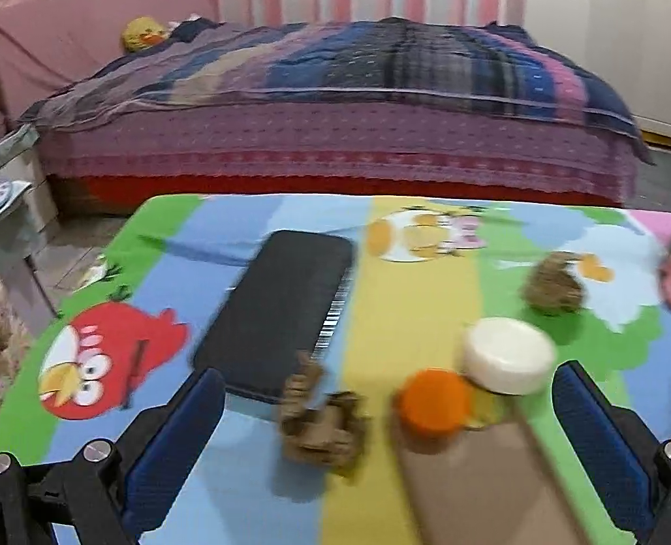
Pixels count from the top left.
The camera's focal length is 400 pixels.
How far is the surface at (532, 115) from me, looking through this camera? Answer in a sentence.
The surface at (532, 115) appears at a camera distance of 86.1 cm.

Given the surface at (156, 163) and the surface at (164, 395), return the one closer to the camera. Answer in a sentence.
Of the surface at (156, 163) and the surface at (164, 395), the shallower in depth is the surface at (164, 395).

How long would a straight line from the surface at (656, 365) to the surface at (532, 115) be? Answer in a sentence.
The distance separating the surface at (656, 365) and the surface at (532, 115) is roughly 83.3 cm.

